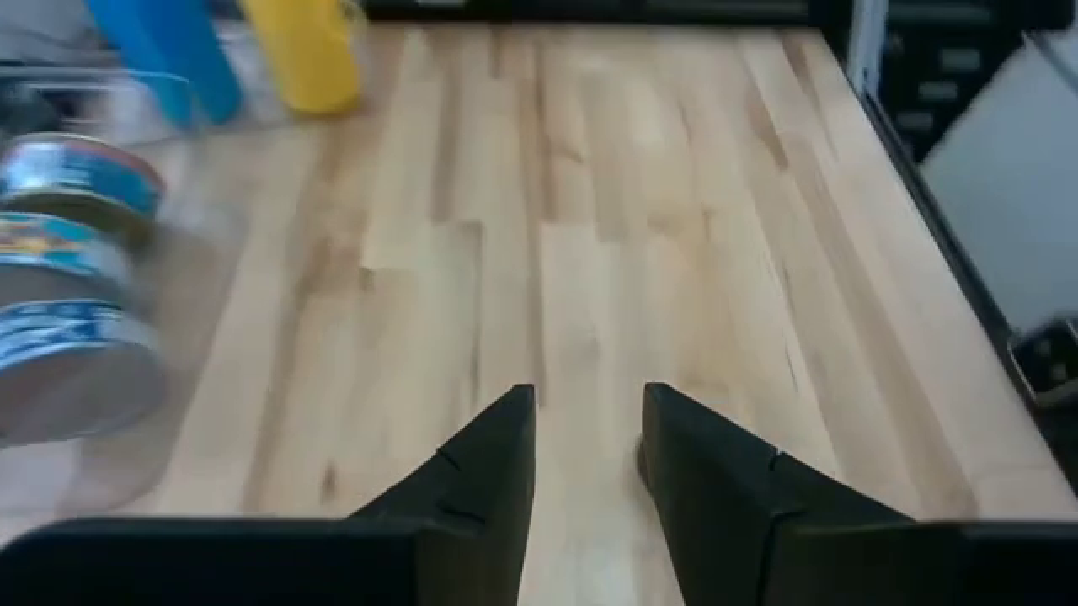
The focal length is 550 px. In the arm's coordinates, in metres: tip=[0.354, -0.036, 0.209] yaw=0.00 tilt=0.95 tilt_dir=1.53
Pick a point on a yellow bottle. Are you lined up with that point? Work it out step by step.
Yellow bottle: at (305, 27)
Where the gripper would land, going straight down: (546, 574)
Error right in the picture ≈ -0.188 m
Error up in the picture ≈ 0.370 m
Picture right, in the arm's axes = (cos(yaw), sin(yaw)) = (cos(0.00), sin(0.00)) = (1.000, 0.000)
Picture up, in the arm's axes = (-sin(yaw), cos(yaw)) = (0.000, 1.000)
Move = error right × picture right + error up × picture up = -0.188 × (1.000, 0.000) + 0.370 × (0.000, 1.000) = (-0.188, 0.370) m
New position = tip + move = (0.354, -0.036) + (-0.188, 0.370) = (0.166, 0.334) m
Distance to move = √((-0.188)² + 0.370²) = 0.415 m
Lined up (within 0.02 m)? 0.415 ≥ 0.02, so no
